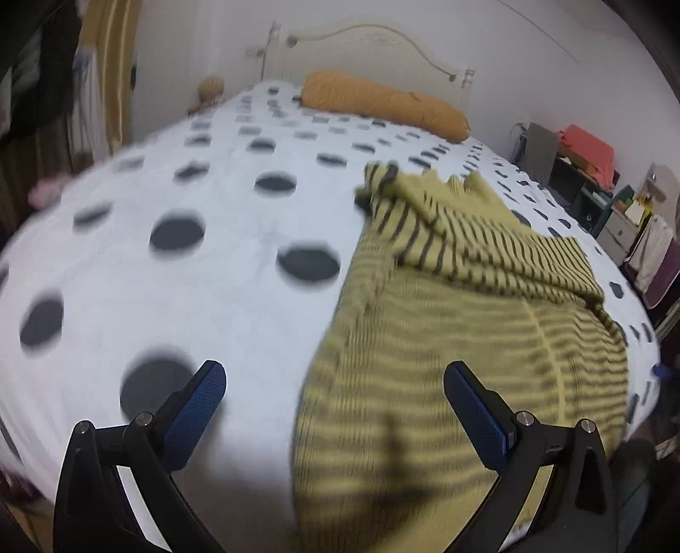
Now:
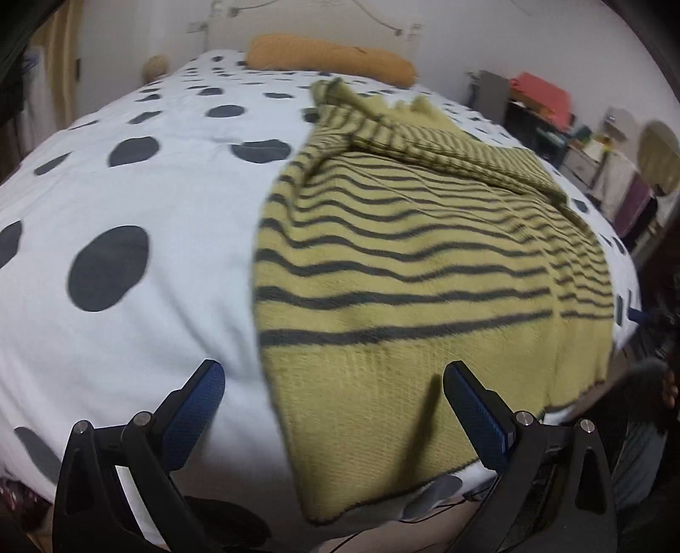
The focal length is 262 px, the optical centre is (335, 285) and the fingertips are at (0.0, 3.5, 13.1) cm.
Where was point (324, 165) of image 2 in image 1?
[371, 304]
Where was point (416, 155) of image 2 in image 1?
[464, 278]
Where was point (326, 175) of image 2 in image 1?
[371, 317]
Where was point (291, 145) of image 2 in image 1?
[340, 257]
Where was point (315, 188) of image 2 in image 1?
[359, 339]
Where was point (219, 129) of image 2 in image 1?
[267, 215]
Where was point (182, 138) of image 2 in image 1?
[227, 224]
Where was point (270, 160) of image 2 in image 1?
[317, 280]
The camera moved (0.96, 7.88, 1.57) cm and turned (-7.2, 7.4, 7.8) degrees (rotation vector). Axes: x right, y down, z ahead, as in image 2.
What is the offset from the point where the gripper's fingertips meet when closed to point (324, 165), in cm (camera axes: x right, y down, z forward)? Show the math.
Match in image 1: (371, 304)
Lens distortion: too large to triangulate
Depth by eye ≈ 19.9 cm
Right of the camera ≈ -0.9 cm
Down from the camera ≈ -9.8 cm
Offset = (right, down, depth) - fingertips = (-0.9, -9.8, 19.9) - (0.0, 3.5, 13.1) = (-0.9, -13.3, 6.8) cm
Between the fingers? no
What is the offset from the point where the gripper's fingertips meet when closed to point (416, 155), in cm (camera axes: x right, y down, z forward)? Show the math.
Match in image 1: (464, 278)
Lens distortion: too large to triangulate
Depth by eye ≈ 24.1 cm
Right of the camera ≈ 8.5 cm
Down from the camera ≈ -13.7 cm
Offset = (right, down, depth) - fingertips = (8.5, -13.7, 24.1) - (0.0, 3.5, 13.1) = (8.5, -17.2, 11.0) cm
Between the fingers? no
